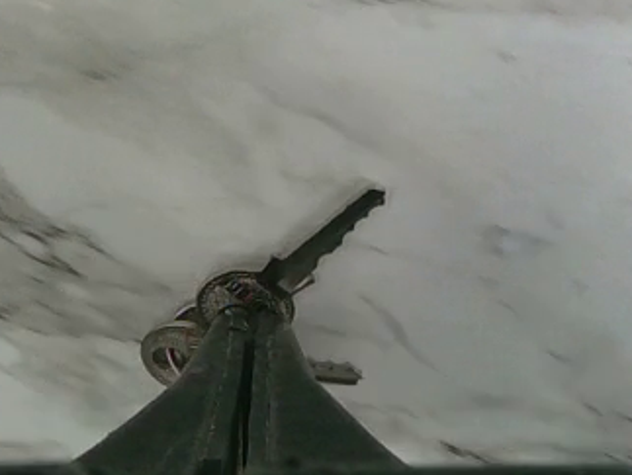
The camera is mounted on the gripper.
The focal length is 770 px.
> What depth would a depth sensor at the camera report for point (x=257, y=239)? Use mm. Just the number.
147
> Say the depth of point (x=631, y=18). Use mm. Just the number.
123
> Pick the nearer of point (x=98, y=460) and point (x=513, y=280).
point (x=98, y=460)
> Along the viewing direction, how far away is point (x=541, y=360)? Use mm. Just the number.
152
> Distance of point (x=20, y=47) from camera < 300 millimetres? True or false?
true
